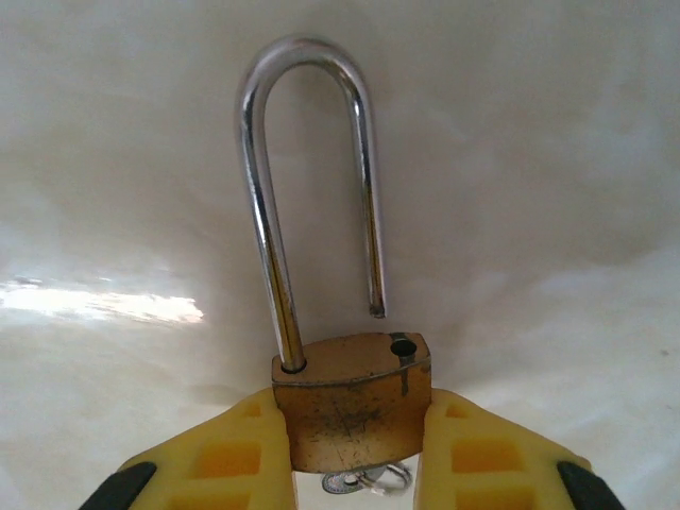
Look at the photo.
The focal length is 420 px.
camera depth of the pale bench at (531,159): 7.9 centimetres
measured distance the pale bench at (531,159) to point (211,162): 5.9 centimetres
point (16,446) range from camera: 9.6 centimetres
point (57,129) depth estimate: 6.8 centimetres
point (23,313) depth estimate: 8.2 centimetres
